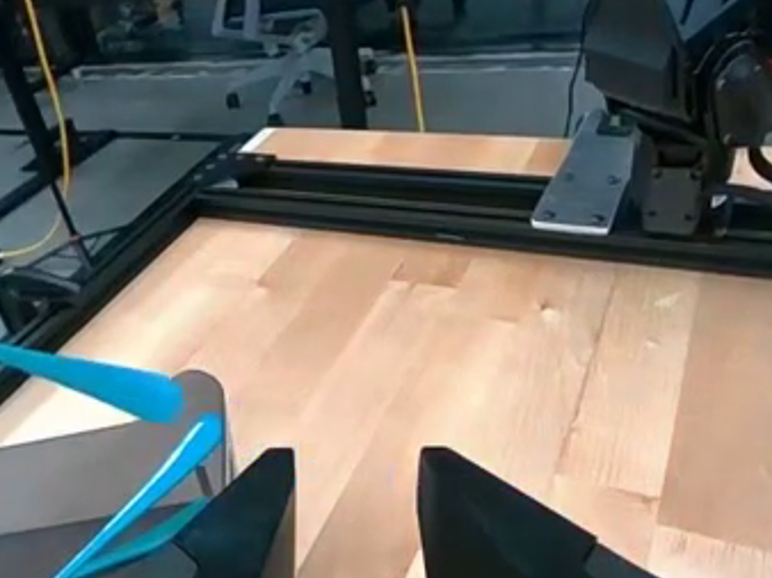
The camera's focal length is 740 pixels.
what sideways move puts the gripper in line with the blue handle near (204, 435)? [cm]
Left 5 cm.
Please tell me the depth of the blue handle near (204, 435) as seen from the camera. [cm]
~34 cm.
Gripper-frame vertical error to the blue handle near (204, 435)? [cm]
Down 10 cm.
